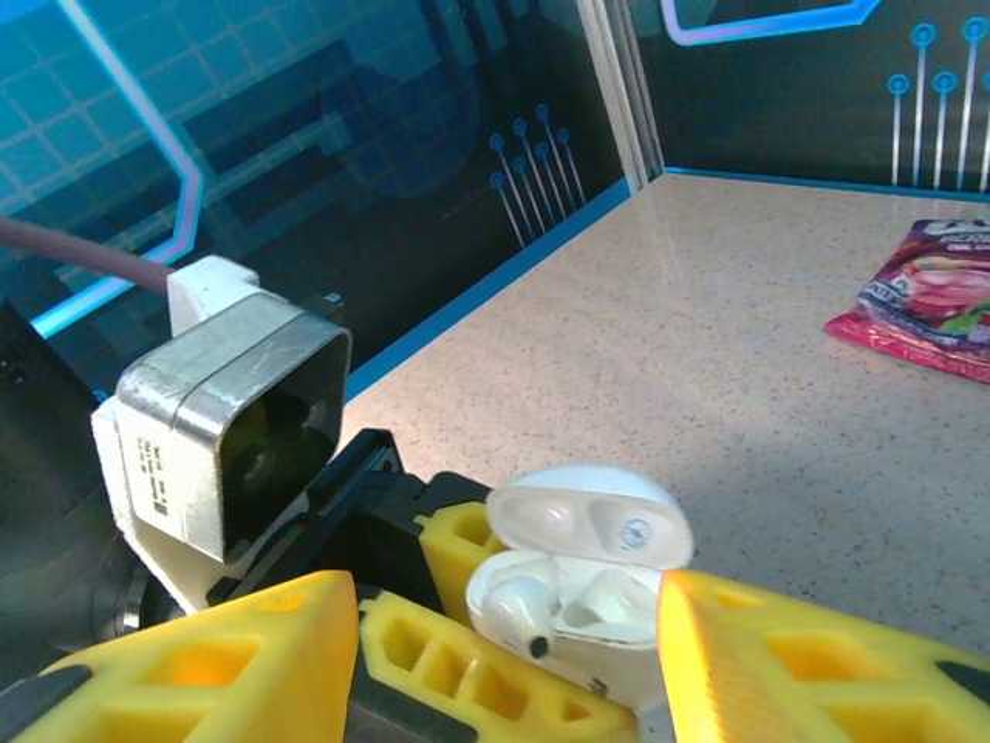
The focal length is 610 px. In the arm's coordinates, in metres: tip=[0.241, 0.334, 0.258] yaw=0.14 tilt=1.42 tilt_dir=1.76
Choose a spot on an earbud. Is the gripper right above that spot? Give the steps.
Earbud: at (520, 607)
Spot straight below the gripper: (592, 737)
Error right in the picture ≈ -0.007 m
Error up in the picture ≈ 0.019 m
Picture right, in the arm's axes = (cos(yaw), sin(yaw)) = (cos(0.14), sin(0.14)) = (0.990, 0.140)
Picture up, in the arm's axes = (-sin(yaw), cos(yaw)) = (-0.140, 0.990)
Move = error right × picture right + error up × picture up = -0.007 × (0.990, 0.140) + 0.019 × (-0.140, 0.990) = (-0.010, 0.018) m
Target = tip + move = (0.241, 0.334) + (-0.010, 0.018) = (0.231, 0.352) m
Length of the move = √((-0.010)² + 0.018²) = 0.021 m
Lined up (within 0.02 m)? 0.021 ≥ 0.02, so no
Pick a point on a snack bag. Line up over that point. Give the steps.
Snack bag: at (922, 310)
Spot straight below the gripper: (592, 737)
Error right in the picture ≈ 0.226 m
Error up in the picture ≈ 0.299 m
Picture right, in the arm's axes = (cos(yaw), sin(yaw)) = (cos(0.14), sin(0.14)) = (0.990, 0.140)
Picture up, in the arm's axes = (-sin(yaw), cos(yaw)) = (-0.140, 0.990)
Move = error right × picture right + error up × picture up = 0.226 × (0.990, 0.140) + 0.299 × (-0.140, 0.990) = (0.182, 0.328) m
Target = tip + move = (0.241, 0.334) + (0.182, 0.328) = (0.423, 0.662) m
Length of the move = √(0.182² + 0.328²) = 0.375 m
Lined up before moving (within 0.02 m)? 0.375 ≥ 0.02, so no
